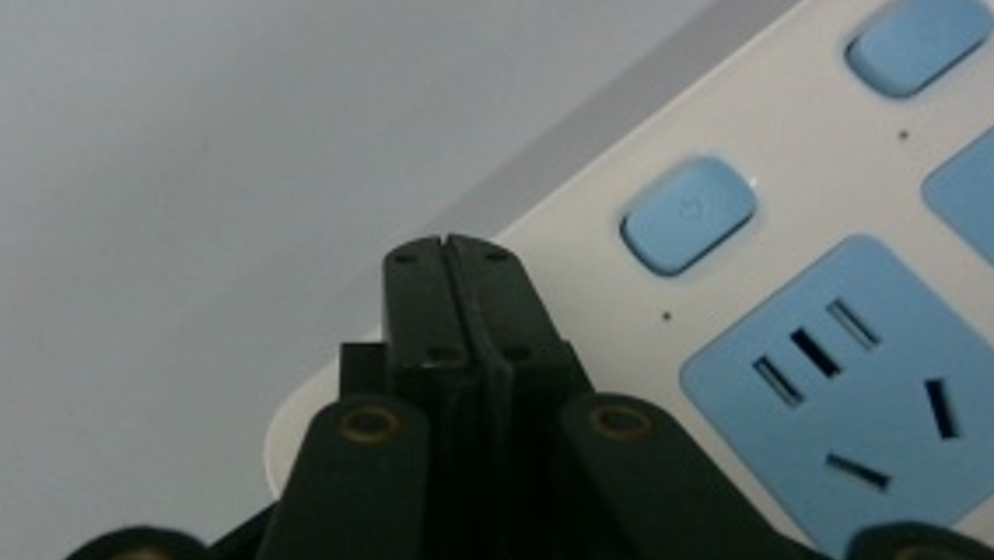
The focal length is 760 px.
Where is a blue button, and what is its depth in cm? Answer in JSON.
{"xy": [932, 26], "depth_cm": 10.9}
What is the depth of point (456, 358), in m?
0.078
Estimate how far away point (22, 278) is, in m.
0.169
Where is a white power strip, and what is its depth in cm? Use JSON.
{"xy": [831, 148], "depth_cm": 10.9}
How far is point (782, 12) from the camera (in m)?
0.147
